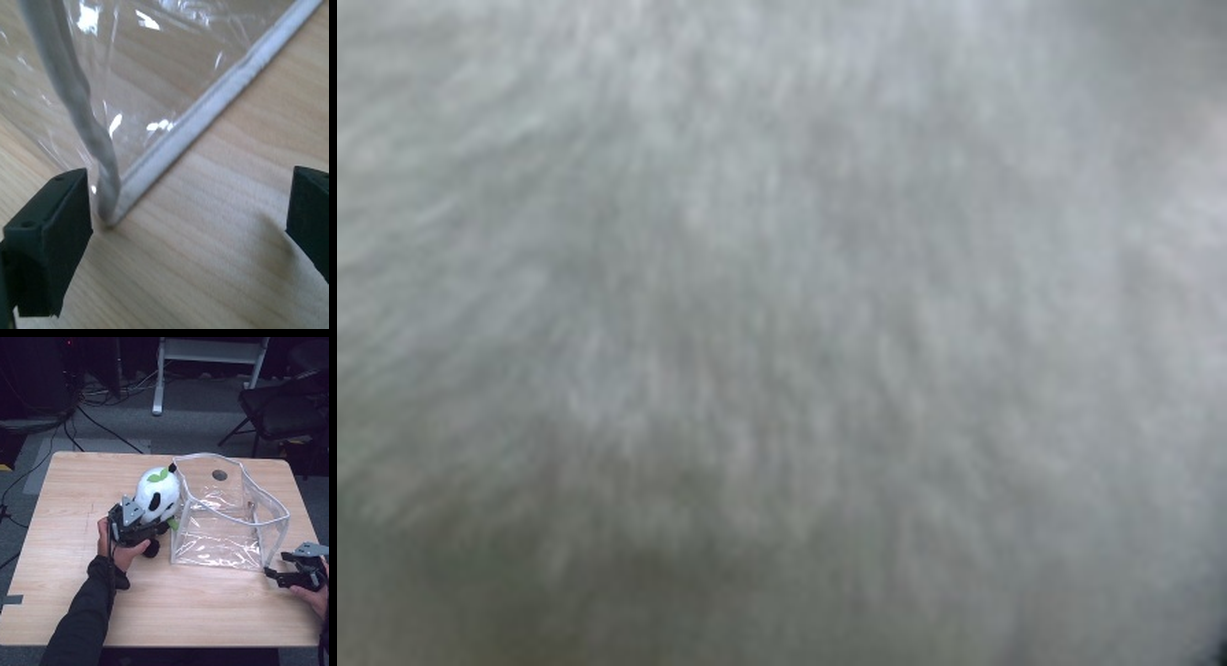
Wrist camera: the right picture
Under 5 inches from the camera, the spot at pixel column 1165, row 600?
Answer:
yes
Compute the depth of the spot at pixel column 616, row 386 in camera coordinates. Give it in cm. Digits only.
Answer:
5.3
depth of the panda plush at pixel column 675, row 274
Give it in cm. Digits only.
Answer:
5.3
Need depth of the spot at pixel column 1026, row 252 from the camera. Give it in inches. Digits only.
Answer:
2.3
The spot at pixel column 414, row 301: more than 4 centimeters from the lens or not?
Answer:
yes
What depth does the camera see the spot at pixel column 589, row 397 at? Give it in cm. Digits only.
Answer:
5.3
